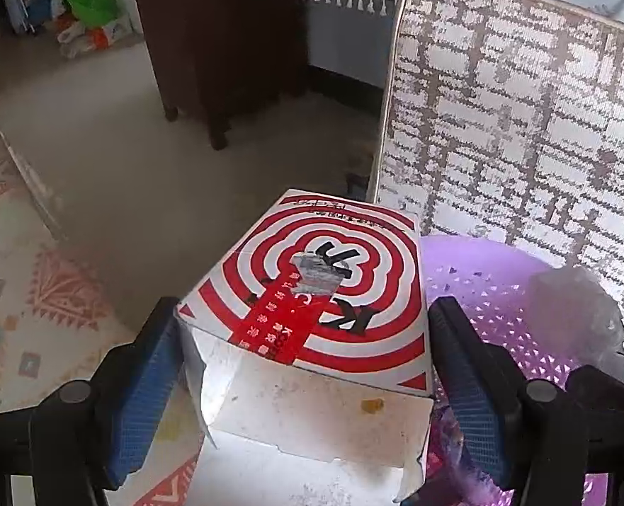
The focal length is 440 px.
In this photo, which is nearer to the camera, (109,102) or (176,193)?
(176,193)

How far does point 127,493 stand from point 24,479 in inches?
2.89

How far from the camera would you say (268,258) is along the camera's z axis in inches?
4.89

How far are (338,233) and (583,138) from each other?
346 millimetres

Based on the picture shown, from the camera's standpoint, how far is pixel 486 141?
1.398ft

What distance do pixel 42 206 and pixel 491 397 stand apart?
1.321 feet

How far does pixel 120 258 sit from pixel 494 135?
1.199 metres

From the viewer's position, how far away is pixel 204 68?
1378 millimetres

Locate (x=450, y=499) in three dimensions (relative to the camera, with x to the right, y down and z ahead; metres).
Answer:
(0.122, 0.225, 0.332)

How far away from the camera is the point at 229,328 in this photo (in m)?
0.102

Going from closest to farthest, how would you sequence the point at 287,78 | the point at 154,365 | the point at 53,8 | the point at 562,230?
the point at 154,365, the point at 562,230, the point at 287,78, the point at 53,8

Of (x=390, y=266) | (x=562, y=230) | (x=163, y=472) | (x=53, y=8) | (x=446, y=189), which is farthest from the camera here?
(x=53, y=8)

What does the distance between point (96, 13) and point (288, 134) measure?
1862 millimetres

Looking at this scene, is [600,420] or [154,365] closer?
[600,420]

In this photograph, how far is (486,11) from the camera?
0.356 m

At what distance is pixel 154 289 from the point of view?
122.6 cm

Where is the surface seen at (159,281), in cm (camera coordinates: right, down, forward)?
(-45.0, 9.2, 124.0)

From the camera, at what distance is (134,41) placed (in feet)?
8.026

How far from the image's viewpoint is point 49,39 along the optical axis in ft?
8.793

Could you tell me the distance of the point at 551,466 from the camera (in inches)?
2.29

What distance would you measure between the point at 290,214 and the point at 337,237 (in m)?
0.018

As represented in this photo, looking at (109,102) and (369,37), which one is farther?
(109,102)

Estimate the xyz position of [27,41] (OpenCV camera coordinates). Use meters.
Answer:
(-2.424, -1.690, 2.774)
